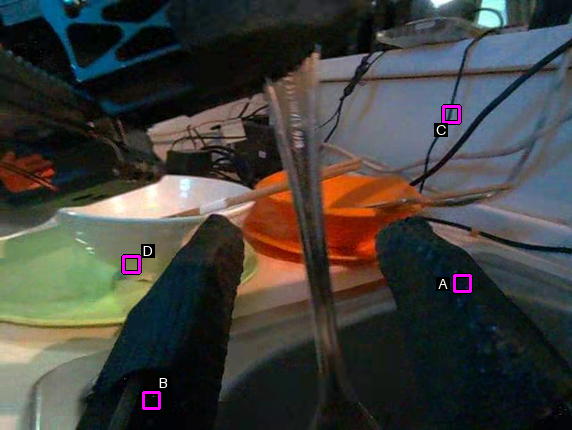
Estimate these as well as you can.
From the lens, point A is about 7 cm away.
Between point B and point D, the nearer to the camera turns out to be point B.
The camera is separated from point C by 47 cm.
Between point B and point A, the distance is 6 cm.
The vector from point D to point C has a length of 42 cm.
